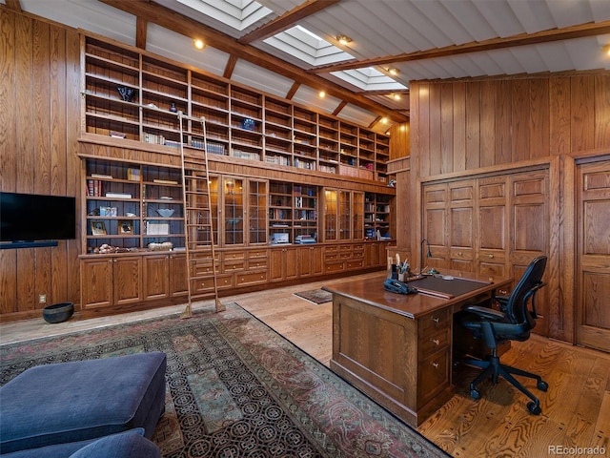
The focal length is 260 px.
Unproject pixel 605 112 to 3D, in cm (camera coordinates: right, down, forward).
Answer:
(301, -117, 259)

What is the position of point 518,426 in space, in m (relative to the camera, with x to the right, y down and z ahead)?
(1.33, 1.22, 1.60)

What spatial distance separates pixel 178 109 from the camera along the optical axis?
176 inches

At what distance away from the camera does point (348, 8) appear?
2590 millimetres

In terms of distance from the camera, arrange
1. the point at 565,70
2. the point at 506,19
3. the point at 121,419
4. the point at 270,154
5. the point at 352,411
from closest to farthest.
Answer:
1. the point at 121,419
2. the point at 352,411
3. the point at 506,19
4. the point at 565,70
5. the point at 270,154

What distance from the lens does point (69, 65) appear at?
360cm

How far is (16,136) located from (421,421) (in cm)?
533

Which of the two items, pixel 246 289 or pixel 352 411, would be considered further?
pixel 246 289

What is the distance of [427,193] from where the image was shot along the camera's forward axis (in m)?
3.96

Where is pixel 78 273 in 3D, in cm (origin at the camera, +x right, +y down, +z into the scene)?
(-321, 63, 367)

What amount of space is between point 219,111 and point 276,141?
1.35 metres

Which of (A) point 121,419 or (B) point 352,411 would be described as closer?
(A) point 121,419

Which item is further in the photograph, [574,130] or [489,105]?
[489,105]

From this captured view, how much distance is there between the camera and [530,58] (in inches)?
109

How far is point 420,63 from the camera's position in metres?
3.43

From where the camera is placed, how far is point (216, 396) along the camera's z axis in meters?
1.89

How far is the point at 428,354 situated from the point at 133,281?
3.88 m

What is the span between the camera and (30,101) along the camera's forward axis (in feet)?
11.2

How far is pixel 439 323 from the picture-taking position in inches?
70.2

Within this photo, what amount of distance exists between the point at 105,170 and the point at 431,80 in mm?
5097

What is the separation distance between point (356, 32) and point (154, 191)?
12.2 ft

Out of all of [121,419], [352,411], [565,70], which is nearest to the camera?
[121,419]

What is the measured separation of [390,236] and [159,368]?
6.69 meters
